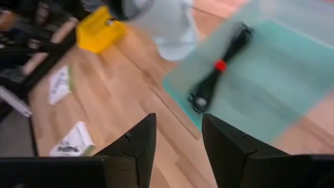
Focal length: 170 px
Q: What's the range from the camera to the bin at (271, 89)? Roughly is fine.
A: 11 inches
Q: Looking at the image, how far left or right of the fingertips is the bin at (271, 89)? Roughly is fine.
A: Right 7 inches
